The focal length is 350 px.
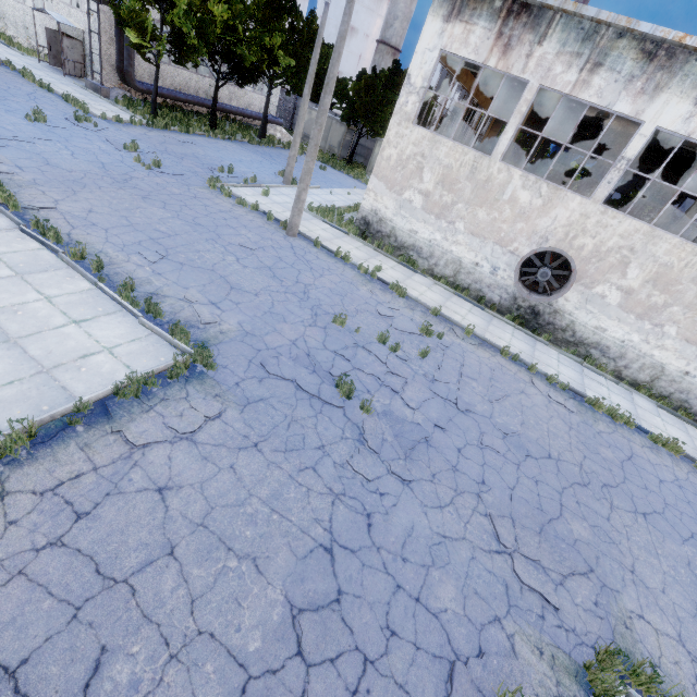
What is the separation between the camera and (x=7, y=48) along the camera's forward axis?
25062 mm

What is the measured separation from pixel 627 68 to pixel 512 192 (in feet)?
15.3

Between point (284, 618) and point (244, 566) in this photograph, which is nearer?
point (284, 618)

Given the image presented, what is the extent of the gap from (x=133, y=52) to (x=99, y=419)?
29.4 metres

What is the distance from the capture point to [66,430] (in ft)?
17.3

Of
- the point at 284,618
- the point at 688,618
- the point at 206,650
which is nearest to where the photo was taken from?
the point at 206,650

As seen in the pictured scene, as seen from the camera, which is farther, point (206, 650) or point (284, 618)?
point (284, 618)

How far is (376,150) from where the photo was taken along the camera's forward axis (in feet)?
114

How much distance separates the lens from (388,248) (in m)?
17.5

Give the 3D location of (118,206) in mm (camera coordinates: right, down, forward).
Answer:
(-7678, -4738, 11617)

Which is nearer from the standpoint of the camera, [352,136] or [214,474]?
[214,474]

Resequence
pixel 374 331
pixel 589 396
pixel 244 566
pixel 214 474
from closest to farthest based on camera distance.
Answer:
1. pixel 244 566
2. pixel 214 474
3. pixel 374 331
4. pixel 589 396

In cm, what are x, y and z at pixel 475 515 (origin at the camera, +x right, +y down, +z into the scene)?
(241, 317, 662)

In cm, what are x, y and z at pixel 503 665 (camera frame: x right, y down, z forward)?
(210, 429, 471)

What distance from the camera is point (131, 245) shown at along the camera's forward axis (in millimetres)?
9984

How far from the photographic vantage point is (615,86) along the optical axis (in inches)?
460

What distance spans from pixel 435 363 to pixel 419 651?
702 cm

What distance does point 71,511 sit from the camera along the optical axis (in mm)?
4492

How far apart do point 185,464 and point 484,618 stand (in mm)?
5091

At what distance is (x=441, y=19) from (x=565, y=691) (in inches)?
759

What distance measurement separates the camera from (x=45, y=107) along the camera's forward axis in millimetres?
17328

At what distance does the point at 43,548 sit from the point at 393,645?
448 centimetres

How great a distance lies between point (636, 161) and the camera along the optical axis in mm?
23094
